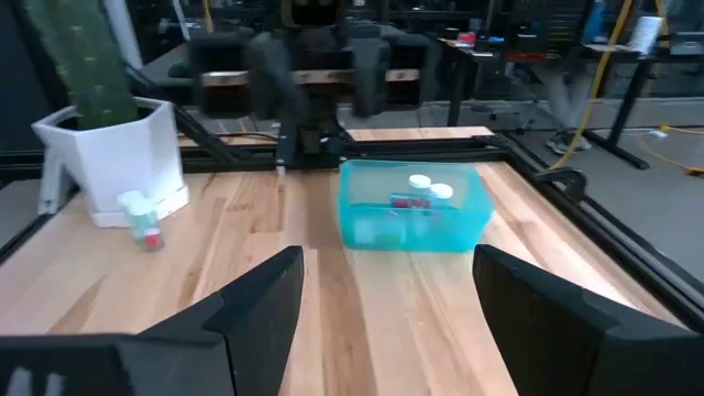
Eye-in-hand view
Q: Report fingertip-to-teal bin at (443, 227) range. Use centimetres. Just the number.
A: 31.8
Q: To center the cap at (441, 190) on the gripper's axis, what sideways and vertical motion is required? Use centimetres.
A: 9.0 right; 9.0 down
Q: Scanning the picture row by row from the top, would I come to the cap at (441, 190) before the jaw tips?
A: yes
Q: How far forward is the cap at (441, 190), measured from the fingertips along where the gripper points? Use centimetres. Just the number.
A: 31.7
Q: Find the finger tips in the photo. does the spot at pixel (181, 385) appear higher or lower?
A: lower
